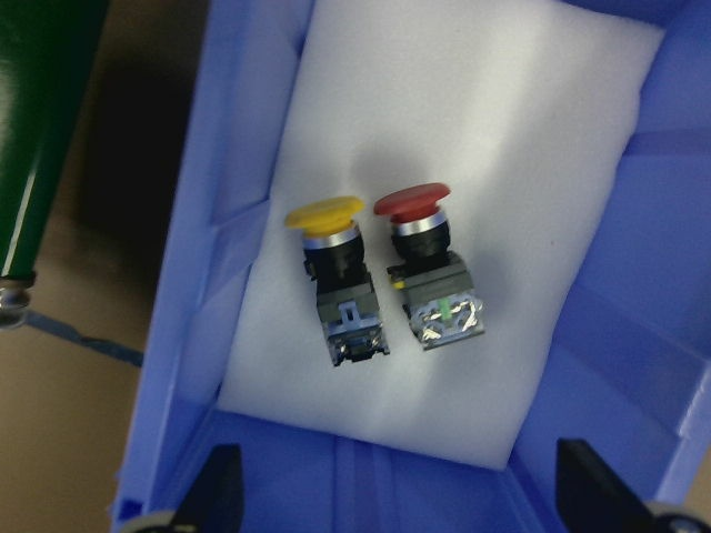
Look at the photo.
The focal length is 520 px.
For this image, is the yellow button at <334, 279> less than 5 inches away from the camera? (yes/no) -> no
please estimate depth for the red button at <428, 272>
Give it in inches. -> around 9.9 inches
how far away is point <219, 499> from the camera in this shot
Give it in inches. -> around 4.8 inches
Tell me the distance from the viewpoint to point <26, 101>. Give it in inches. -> around 8.8 inches
